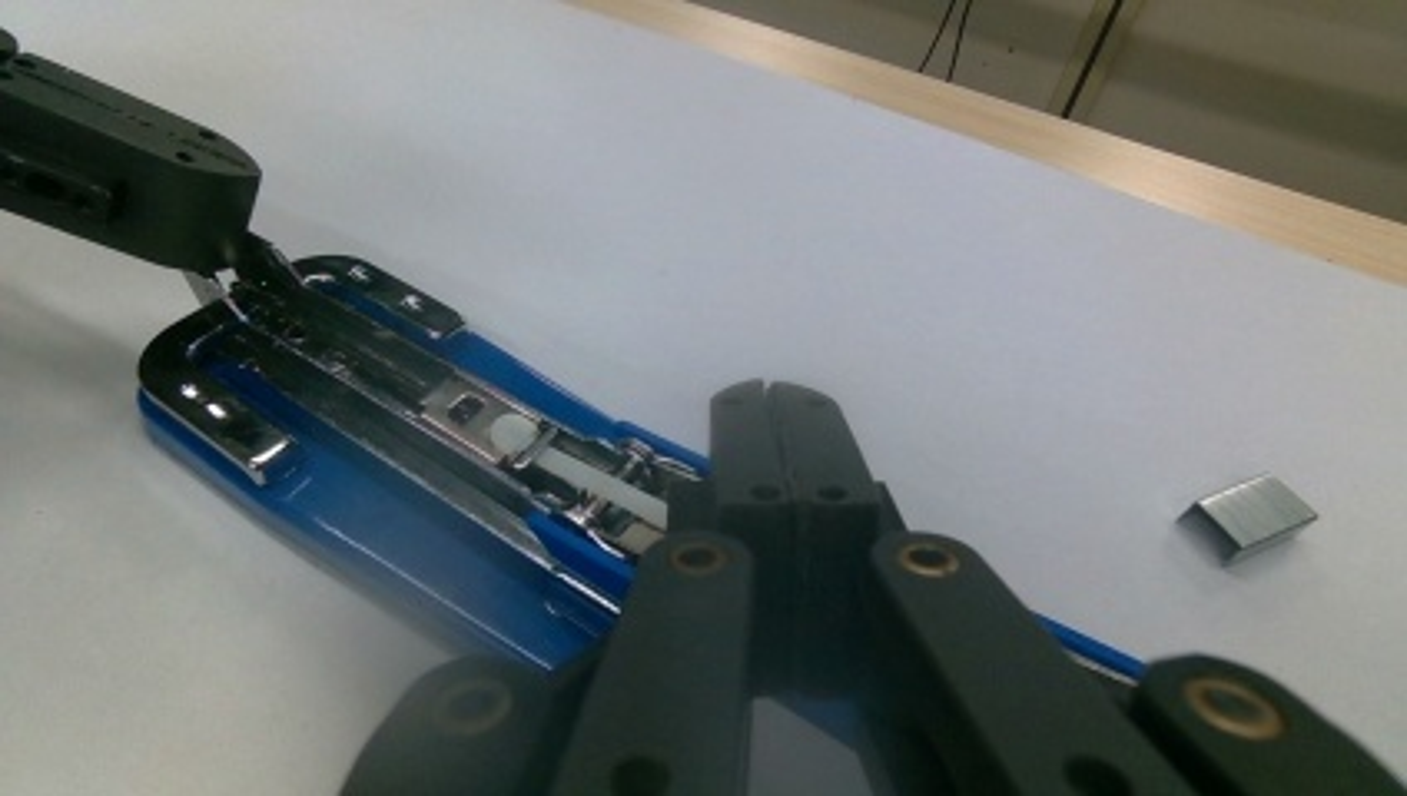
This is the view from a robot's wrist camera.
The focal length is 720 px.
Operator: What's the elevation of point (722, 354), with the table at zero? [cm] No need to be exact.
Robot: 0 cm.
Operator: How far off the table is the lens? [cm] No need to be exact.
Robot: 12 cm.
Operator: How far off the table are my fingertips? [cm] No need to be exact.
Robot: 4 cm.
